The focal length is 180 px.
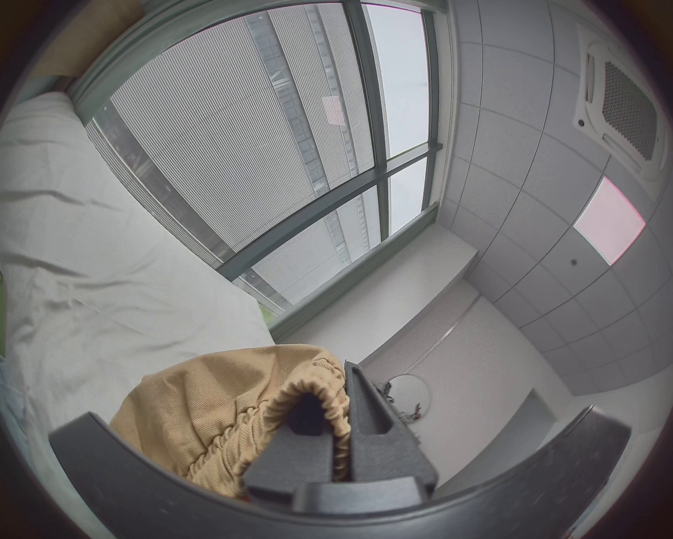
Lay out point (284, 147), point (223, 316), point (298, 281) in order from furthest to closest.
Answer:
point (298, 281) → point (284, 147) → point (223, 316)

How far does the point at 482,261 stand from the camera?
2.217 m

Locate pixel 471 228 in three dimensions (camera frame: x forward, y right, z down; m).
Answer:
(2.074, 1.825, -0.568)

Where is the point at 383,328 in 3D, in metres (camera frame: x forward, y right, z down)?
(1.995, 0.535, 0.671)

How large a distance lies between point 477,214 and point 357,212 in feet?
5.180

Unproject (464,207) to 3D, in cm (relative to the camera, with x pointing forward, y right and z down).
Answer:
(198.0, 165.7, -81.7)

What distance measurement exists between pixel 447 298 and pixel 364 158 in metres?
2.455

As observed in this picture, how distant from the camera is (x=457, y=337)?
7.691 ft

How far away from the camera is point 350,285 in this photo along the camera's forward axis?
224.5 centimetres

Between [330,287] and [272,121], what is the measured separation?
5.365 ft

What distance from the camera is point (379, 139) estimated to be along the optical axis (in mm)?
1371

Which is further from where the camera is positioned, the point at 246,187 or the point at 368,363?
the point at 368,363

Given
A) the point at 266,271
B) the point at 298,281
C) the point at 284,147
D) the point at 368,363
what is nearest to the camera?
the point at 284,147

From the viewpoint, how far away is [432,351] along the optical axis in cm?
233.2

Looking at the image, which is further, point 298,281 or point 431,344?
point 431,344

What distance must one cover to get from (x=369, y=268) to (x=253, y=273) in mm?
1388

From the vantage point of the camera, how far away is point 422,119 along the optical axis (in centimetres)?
146.6

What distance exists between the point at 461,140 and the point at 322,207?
1.701 m

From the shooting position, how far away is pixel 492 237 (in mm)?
1855

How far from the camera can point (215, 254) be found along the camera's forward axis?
123.8 cm

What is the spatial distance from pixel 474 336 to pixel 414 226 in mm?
1935

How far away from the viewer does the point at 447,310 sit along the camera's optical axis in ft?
8.438

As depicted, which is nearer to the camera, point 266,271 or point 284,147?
point 284,147
